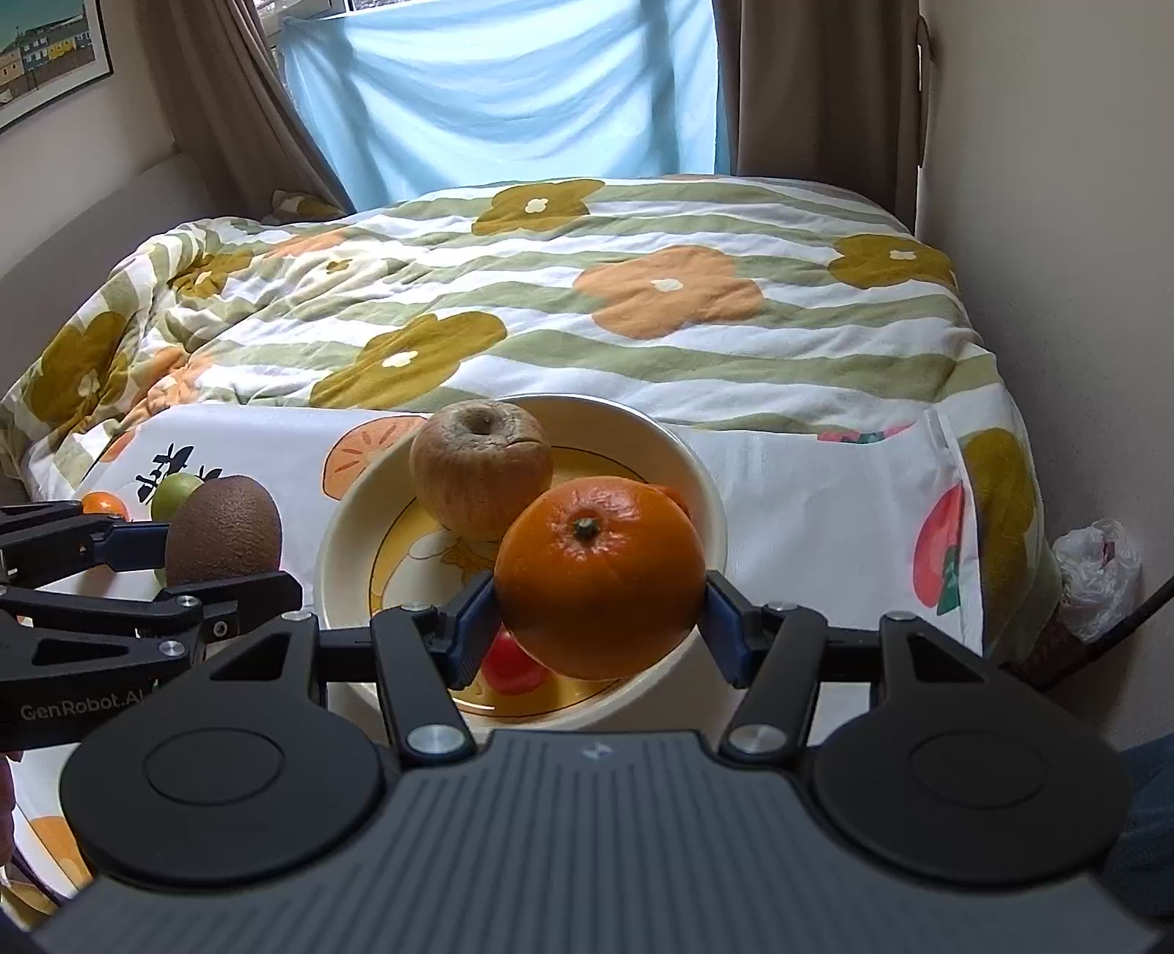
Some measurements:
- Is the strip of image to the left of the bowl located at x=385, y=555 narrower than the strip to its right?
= yes
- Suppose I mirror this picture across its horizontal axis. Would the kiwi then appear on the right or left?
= left
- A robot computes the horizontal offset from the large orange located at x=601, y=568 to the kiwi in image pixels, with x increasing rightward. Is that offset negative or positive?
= negative
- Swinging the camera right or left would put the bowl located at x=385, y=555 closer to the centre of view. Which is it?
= left
